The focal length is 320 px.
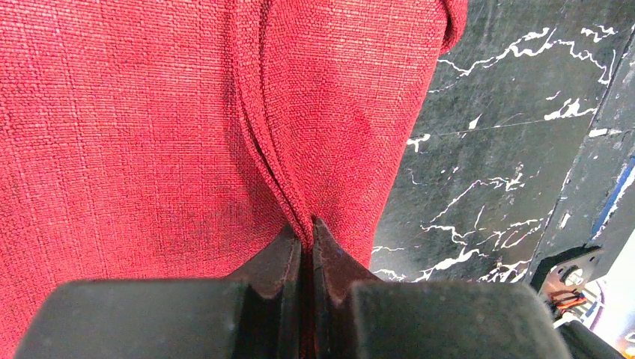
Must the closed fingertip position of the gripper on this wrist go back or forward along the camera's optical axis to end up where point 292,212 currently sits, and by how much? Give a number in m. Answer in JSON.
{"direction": "back", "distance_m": 0.023}

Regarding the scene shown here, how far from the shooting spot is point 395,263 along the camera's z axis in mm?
192

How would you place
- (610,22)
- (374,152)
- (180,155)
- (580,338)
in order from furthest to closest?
1. (580,338)
2. (610,22)
3. (374,152)
4. (180,155)

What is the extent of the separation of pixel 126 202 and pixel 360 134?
0.293 feet

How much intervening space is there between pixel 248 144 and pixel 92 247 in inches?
2.69

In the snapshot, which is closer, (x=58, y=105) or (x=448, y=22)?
(x=58, y=105)

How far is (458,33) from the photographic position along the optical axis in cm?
12.2

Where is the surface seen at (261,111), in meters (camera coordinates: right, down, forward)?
(-0.017, -0.024, 0.110)

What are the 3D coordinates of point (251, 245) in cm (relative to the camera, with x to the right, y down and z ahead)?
(-2.6, 2.7, 14.0)

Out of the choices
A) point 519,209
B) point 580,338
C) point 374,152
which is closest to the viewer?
point 374,152

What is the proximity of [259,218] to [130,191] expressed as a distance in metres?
0.05

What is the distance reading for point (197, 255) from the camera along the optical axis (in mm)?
132

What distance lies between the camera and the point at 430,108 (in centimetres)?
14.7

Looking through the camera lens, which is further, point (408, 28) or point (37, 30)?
point (408, 28)

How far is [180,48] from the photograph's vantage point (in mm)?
97

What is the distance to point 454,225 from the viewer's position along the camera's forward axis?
0.640 feet

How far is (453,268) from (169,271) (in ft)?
0.58

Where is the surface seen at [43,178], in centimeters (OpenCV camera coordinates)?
(-8.6, -0.1, 10.2)

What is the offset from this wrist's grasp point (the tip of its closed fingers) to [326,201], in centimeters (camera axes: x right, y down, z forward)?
(0.9, -1.0, -1.2)

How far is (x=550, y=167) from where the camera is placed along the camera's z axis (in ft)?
0.67

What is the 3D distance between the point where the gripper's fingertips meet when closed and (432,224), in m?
0.08

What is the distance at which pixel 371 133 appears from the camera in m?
0.13

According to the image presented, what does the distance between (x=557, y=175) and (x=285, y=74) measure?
0.659ft

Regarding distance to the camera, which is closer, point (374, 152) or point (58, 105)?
point (58, 105)

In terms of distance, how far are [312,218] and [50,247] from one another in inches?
3.76

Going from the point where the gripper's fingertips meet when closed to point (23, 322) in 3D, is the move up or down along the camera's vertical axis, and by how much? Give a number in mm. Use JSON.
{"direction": "down", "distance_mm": 35}

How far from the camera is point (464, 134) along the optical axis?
163mm
